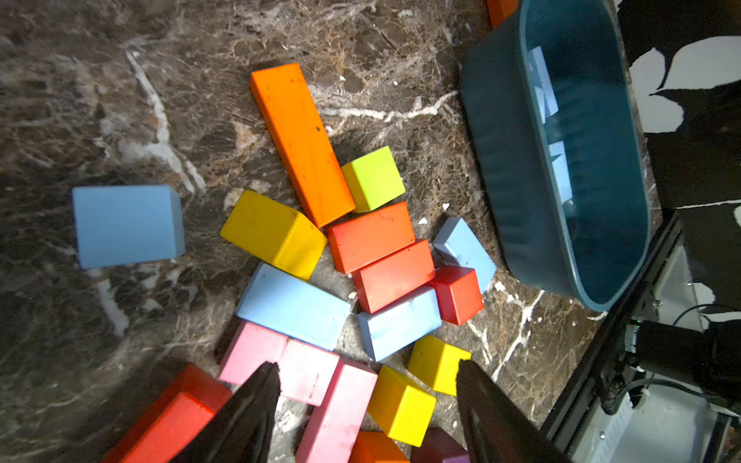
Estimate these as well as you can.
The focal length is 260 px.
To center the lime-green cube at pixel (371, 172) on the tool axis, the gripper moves 0.5cm to the right and 4.4cm up.
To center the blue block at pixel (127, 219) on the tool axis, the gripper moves 9.5cm to the left and 4.3cm up.
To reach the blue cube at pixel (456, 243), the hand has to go right.
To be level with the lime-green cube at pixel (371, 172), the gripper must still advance 9.1cm.
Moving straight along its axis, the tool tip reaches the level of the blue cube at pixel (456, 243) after 11.6cm.
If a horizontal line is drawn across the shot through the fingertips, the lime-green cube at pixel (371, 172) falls above it.
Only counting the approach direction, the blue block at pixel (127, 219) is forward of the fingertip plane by 3.2cm.
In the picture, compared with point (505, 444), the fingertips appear higher.
